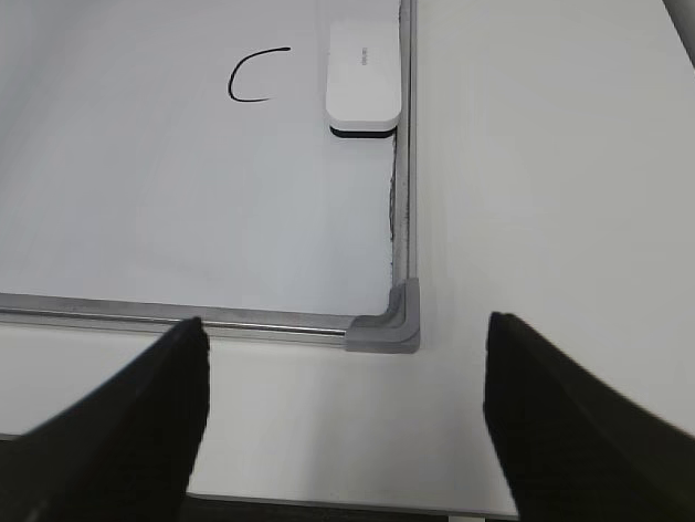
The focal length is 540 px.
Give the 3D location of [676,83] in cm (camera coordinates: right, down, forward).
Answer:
(29.5, -15.9, 48.2)

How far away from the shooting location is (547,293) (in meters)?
0.368

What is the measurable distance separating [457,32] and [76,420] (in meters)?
0.530

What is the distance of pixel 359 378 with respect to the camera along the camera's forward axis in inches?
13.30

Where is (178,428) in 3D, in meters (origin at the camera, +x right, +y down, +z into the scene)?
(-0.031, 0.031, 0.101)

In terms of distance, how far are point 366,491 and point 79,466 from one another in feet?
0.852

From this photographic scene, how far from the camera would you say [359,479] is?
0.307 meters

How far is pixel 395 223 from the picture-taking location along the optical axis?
385mm

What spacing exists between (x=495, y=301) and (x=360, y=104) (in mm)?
190

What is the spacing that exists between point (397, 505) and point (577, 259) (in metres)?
0.206

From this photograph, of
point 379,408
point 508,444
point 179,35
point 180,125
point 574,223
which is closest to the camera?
point 508,444

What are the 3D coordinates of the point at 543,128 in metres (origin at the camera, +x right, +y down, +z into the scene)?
(0.164, -0.111, 0.452)

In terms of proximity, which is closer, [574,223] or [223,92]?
[574,223]

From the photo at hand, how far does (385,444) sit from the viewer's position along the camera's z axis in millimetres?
317

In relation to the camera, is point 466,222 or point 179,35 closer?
point 466,222

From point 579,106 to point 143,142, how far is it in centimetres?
37.0

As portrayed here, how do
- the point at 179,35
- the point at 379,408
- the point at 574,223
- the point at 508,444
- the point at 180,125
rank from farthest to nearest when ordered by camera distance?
the point at 179,35
the point at 180,125
the point at 574,223
the point at 379,408
the point at 508,444

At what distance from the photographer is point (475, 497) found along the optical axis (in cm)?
30.2

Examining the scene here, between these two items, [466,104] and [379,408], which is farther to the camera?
[466,104]

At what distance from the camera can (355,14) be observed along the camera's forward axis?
533mm

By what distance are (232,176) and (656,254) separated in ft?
1.034

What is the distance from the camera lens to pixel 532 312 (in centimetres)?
36.1

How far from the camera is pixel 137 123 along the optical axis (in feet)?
1.485
